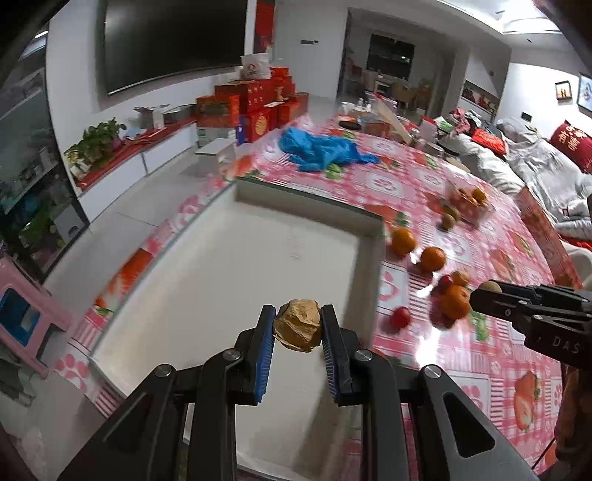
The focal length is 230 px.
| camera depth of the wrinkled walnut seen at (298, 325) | 102 millimeters |
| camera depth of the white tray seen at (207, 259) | 242 millimeters |
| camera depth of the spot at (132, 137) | 1190 millimeters |
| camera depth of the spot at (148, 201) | 1182 millimeters |
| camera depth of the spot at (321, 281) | 237 millimeters |
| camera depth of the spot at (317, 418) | 145 millimeters |
